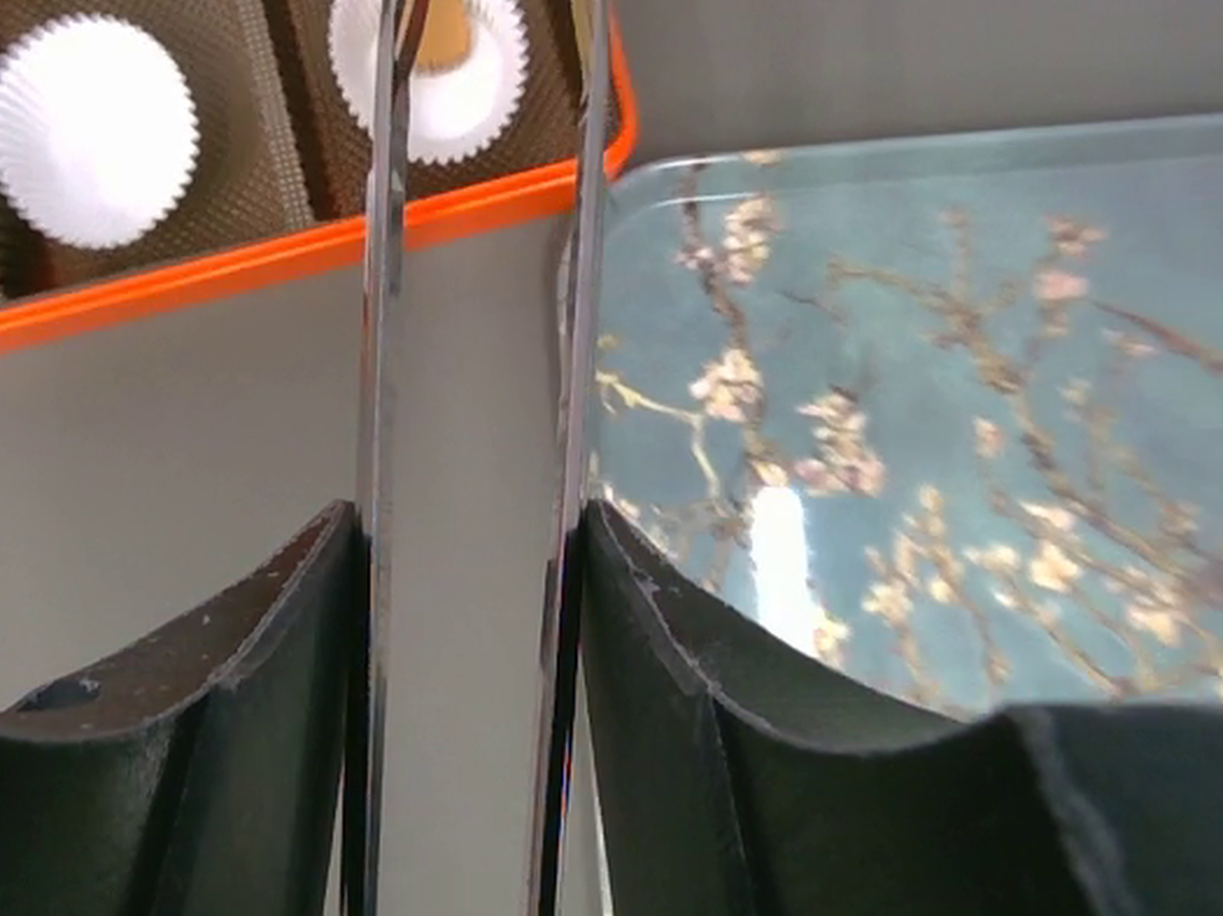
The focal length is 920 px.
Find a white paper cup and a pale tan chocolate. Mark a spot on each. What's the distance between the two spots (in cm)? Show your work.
White paper cup: pixel (85, 108), depth ≈ 30.0 cm
Pale tan chocolate: pixel (448, 24), depth ≈ 30.5 cm
Difference across the image ≈ 12.4 cm
Depth difference = 30.5 - 30.0 = 0.5 cm
Total distance = sqrt(difference across the image^2 + depth difference^2) = sqrt(12.4^2 + 0.5^2) = 12.4 cm
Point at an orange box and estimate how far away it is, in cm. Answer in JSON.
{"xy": [488, 206], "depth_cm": 28.7}
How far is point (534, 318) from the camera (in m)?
0.329
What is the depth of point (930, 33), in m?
0.325
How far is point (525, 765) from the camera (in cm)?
32.7
